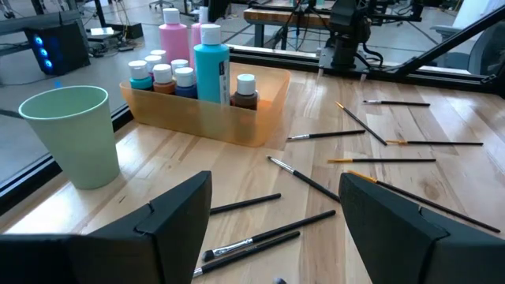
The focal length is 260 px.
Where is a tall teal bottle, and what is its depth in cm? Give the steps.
Pixel: (211, 51)
Endpoints: (211, 23), (212, 101)
Size in the image = √((212 - 211)² + (101 - 23)²) = 78 px
Real size ≈ 10.3 cm
Distance = focal length × real size / size in the image = 260 × 10.3 / 78 = 34.3 cm
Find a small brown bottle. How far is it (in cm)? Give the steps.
Pixel: (163, 85)
Endpoints: (164, 64), (164, 93)
Size in the image = 93 - 64 = 29 px
Real size ≈ 4.3 cm
Distance = focal length × real size / size in the image = 260 × 4.3 / 29 = 38.6 cm
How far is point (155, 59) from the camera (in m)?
0.414
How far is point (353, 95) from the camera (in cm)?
56.7
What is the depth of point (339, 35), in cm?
63.9
